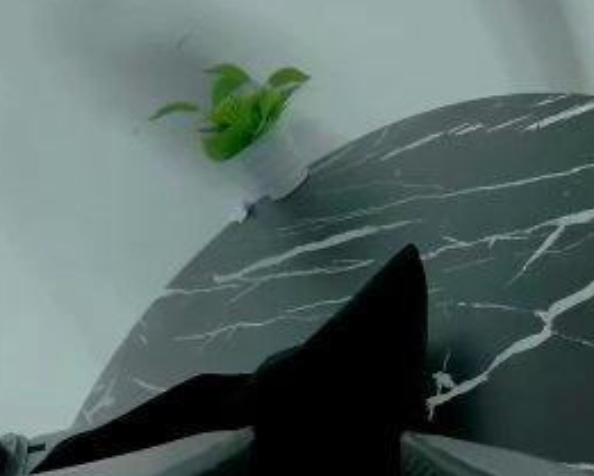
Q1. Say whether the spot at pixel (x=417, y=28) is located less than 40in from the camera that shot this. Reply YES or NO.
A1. YES.

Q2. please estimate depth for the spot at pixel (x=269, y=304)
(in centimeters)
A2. About 32.9cm.

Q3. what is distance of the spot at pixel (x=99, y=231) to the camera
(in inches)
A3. About 23.4in.

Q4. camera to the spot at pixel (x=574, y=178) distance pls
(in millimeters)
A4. About 189mm.

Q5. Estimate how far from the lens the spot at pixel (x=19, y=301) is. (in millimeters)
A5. About 594mm.

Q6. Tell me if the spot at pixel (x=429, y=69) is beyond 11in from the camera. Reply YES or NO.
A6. YES.

